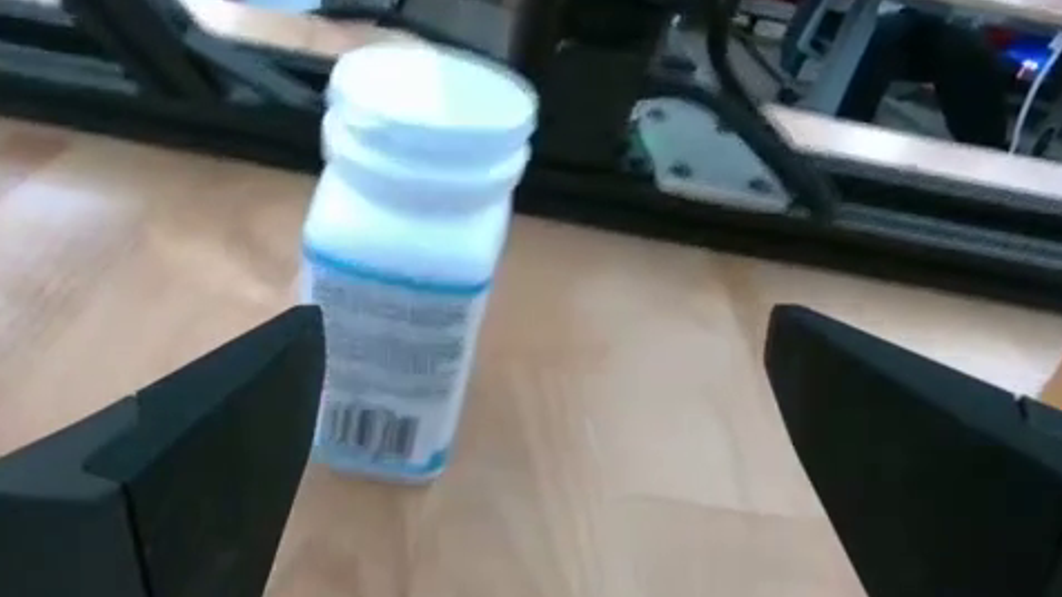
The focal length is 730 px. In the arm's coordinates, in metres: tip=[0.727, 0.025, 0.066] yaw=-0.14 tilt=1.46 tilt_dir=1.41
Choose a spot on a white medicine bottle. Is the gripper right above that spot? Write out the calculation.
White medicine bottle: pixel (408, 259)
Going straight down, the gripper lands at: (478, 593)
Offset right in the picture ≈ -0.022 m
Offset up in the picture ≈ 0.019 m
Picture right, in the arm's axes = (cos(yaw), sin(yaw)) = (cos(-0.14), sin(-0.14)) = (0.990, -0.140)
Picture up, in the arm's axes = (-sin(yaw), cos(yaw)) = (0.140, 0.990)
Move = offset right × picture right + offset up × picture up = -0.022 × (0.990, -0.140) + 0.019 × (0.140, 0.990) = (-0.019, 0.022) m
Target = tip + move = (0.727, 0.025) + (-0.019, 0.022) = (0.708, 0.047) m
Distance to move = √((-0.019)² + 0.022²) = 0.029 m
Lined up (within 0.02 m)? 0.029 ≥ 0.02, so no
